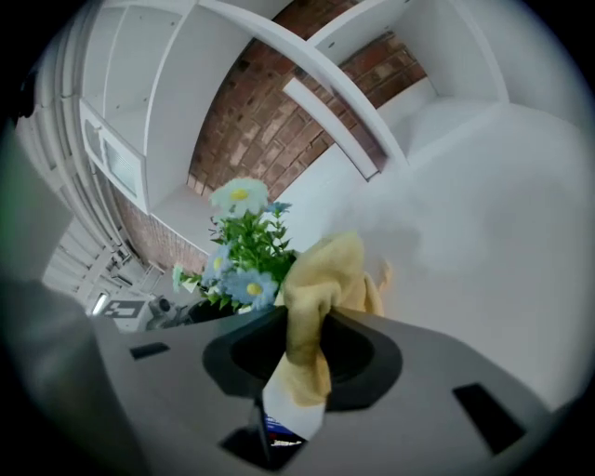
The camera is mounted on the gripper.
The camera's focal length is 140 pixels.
In the actual world, the soft cloth seen at (x=325, y=274) is how far from the spot at (x=409, y=194)? No need to be exact. Answer: ~191 millimetres
Hey, which is nearer the camera, the spot at (x=362, y=143) or the spot at (x=187, y=233)? Answer: the spot at (x=362, y=143)
Find the distance between the soft cloth seen at (x=325, y=274) and the camera. No need to be exact. Answer: ~107 millimetres
